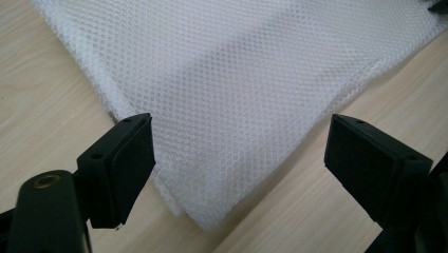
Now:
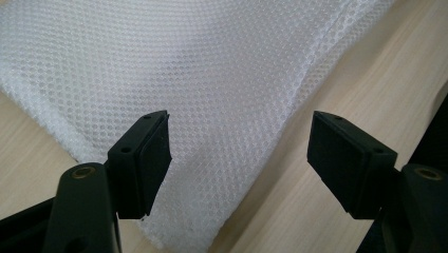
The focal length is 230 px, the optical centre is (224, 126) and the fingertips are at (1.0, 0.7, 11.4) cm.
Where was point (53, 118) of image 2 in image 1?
[106, 80]
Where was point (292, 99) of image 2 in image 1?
[320, 110]
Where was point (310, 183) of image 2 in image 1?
[324, 187]
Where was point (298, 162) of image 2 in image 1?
[314, 167]
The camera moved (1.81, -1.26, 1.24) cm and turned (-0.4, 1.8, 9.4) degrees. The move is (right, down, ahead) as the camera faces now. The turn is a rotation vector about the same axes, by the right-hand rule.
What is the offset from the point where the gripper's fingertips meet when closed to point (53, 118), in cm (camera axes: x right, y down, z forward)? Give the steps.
In image 1: (106, 80)
Lens distortion: small
Without the rotation = (106, 80) rotated by (0.4, -1.8, -9.4) degrees = (90, 98)
Parallax in x = 90 - 53 = 37 px
Pixels from centre = 90 - 224 = -134 px
Depth = (focal length * move right - pixels from centre * move ahead) / parallax = (230 * 1.81 - (-134) * 1.24) / 37 = (416.3 - (-166.16)) / 37 = 582.46 / 37 = 15.7 cm
Right of the camera = (x - centre x) * depth / focal length = (53 - 224) * 15.7 / 230 = -11.7 cm
Down from the camera = (y - centre y) * depth / focal length = (118 - 126) * 15.7 / 230 = -0.5 cm
From the fingertips = (right, down, depth) - fingertips = (-11.7, -0.5, 15.7) - (1.0, 0.7, 11.4) = (-12.7, -1.2, 4.3) cm
Between the fingers? no
